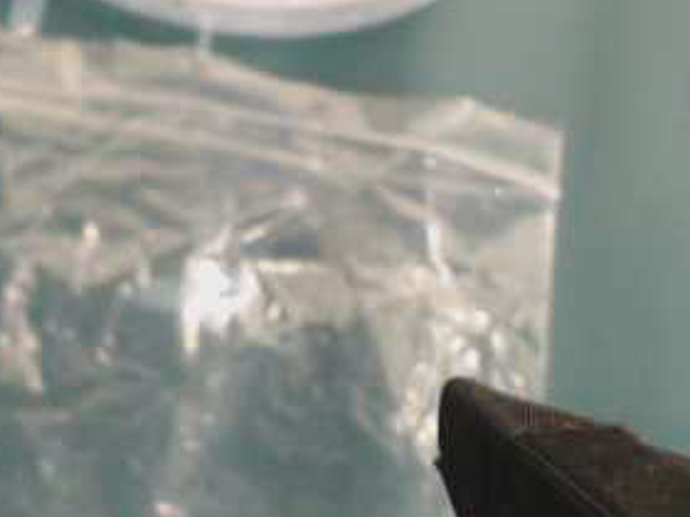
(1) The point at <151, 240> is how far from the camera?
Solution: About 36.8 centimetres
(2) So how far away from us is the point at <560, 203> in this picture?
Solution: About 39.8 centimetres
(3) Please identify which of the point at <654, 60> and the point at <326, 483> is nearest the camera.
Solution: The point at <326, 483>
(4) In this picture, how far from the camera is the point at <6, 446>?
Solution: About 33.3 centimetres
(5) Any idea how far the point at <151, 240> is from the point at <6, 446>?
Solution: About 6.3 centimetres
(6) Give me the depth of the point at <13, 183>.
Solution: About 36.9 centimetres
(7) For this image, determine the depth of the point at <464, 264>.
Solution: About 38.2 centimetres
